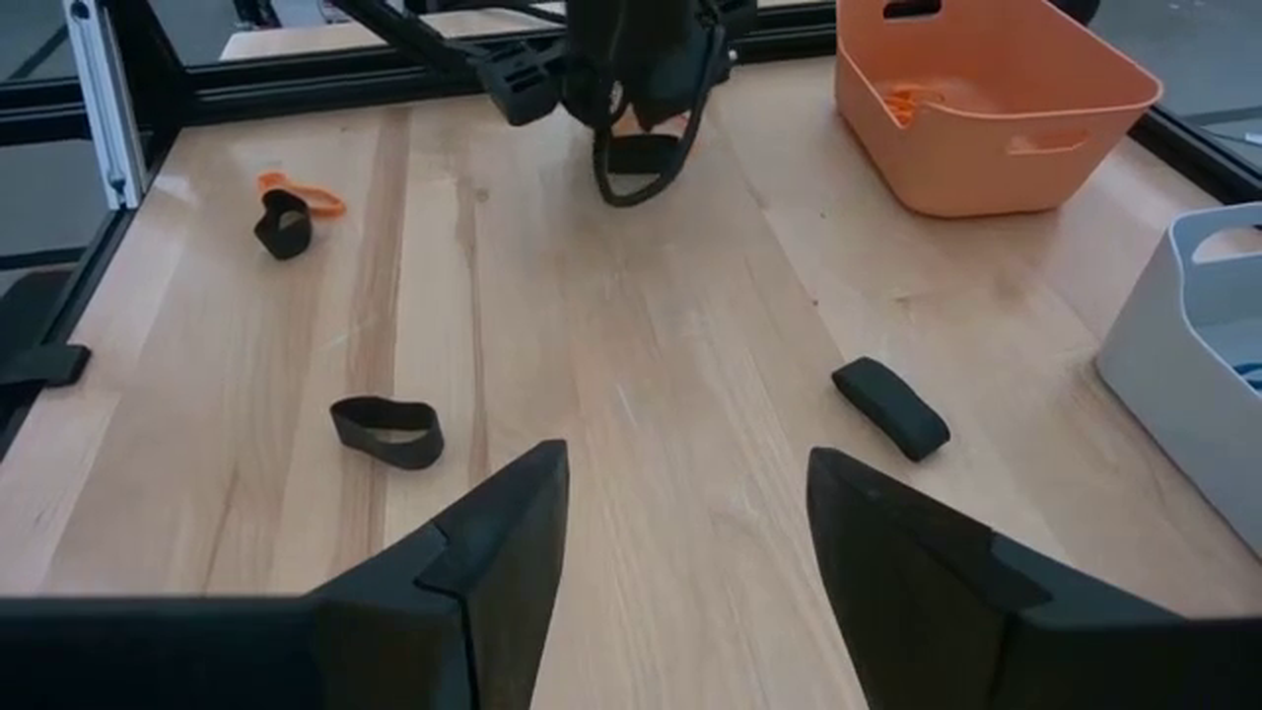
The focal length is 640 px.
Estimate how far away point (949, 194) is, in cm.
39.4
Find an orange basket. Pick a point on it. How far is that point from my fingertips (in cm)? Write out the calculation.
Where the fingertips would meet: at (697, 467), depth ≈ 10.9 cm
Orange basket: at (992, 99), depth ≈ 50.0 cm
Ahead = object depth - fingertip depth = 50.0 - 10.9 = 39.1 cm
Right of the fingertips ≈ 27.0 cm
Down from the fingertips ≈ -22.2 cm
Total distance = √(ahead² + right² + down²) = √(39.1² + 27.0² + (-22.2)²) = 52.4 cm
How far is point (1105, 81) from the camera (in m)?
0.40
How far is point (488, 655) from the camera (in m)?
0.06
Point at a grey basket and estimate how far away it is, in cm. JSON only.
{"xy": [1186, 336], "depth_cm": 27.1}
